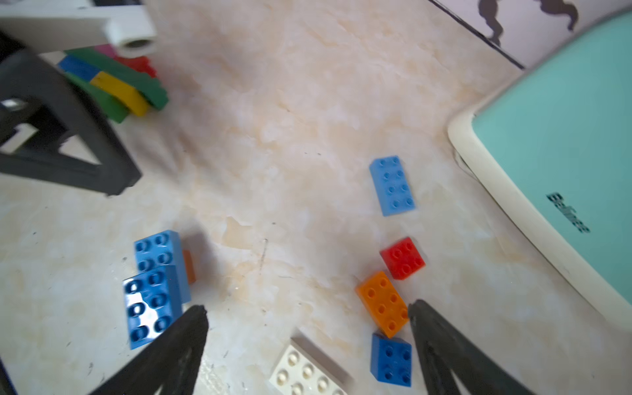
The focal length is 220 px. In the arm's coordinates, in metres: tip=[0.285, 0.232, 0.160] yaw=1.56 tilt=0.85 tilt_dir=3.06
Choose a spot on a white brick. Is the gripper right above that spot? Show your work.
White brick: pixel (306, 374)
Spot straight below the gripper: (298, 300)
Gap right in the image ≈ 0.009 m
Gap up in the image ≈ -0.056 m
Image right, in the arm's axes = (cos(yaw), sin(yaw)) = (cos(1.56), sin(1.56)) = (0.011, 1.000)
Image up, in the arm's axes = (-sin(yaw), cos(yaw)) = (-1.000, 0.011)
Move = gap right × image right + gap up × image up = 0.009 × (0.011, 1.000) + (-0.056) × (-1.000, 0.011) = (0.056, 0.008) m
New position = tip + move = (0.285, 0.232) + (0.056, 0.008) = (0.341, 0.240) m
Distance to move = √(0.056² + 0.008²) = 0.057 m
Lined up (within 0.02 m)? 0.057 ≥ 0.02, so no
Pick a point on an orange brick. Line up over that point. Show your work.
Orange brick: pixel (383, 302)
Spot straight below the gripper: (298, 300)
Gap right in the image ≈ 0.085 m
Gap up in the image ≈ -0.001 m
Image right, in the arm's axes = (cos(yaw), sin(yaw)) = (cos(1.56), sin(1.56)) = (0.011, 1.000)
Image up, in the arm's axes = (-sin(yaw), cos(yaw)) = (-1.000, 0.011)
Move = gap right × image right + gap up × image up = 0.085 × (0.011, 1.000) + (-0.001) × (-1.000, 0.011) = (0.002, 0.085) m
New position = tip + move = (0.285, 0.232) + (0.002, 0.085) = (0.287, 0.317) m
Distance to move = √(0.002² + 0.085²) = 0.085 m
Already lined up (within 0.02 m)? 0.085 ≥ 0.02, so no
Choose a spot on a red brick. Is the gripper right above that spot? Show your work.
Red brick: pixel (402, 257)
Spot straight below the gripper: (298, 300)
Gap right in the image ≈ 0.111 m
Gap up in the image ≈ 0.040 m
Image right, in the arm's axes = (cos(yaw), sin(yaw)) = (cos(1.56), sin(1.56)) = (0.011, 1.000)
Image up, in the arm's axes = (-sin(yaw), cos(yaw)) = (-1.000, 0.011)
Move = gap right × image right + gap up × image up = 0.111 × (0.011, 1.000) + 0.040 × (-1.000, 0.011) = (-0.039, 0.111) m
New position = tip + move = (0.285, 0.232) + (-0.039, 0.111) = (0.246, 0.343) m
Distance to move = √((-0.039)² + 0.111²) = 0.118 m
Lined up (within 0.02 m)? 0.118 ≥ 0.02, so no
